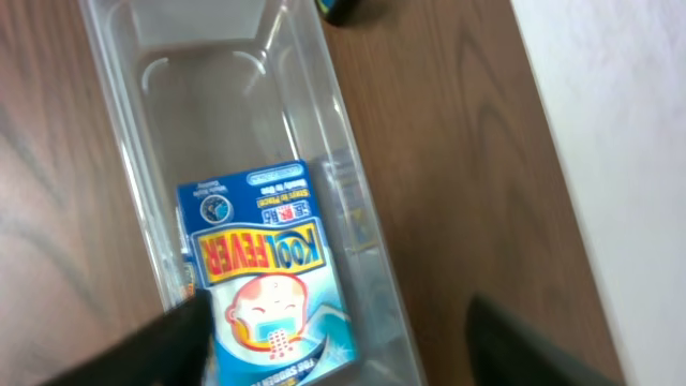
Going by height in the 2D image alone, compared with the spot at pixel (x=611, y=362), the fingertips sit higher.
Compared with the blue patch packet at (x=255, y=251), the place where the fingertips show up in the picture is lower.
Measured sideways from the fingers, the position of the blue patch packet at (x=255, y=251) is 65 mm to the left.
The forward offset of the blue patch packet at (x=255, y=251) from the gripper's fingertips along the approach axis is 150 mm.
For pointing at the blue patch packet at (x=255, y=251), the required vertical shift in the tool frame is down.
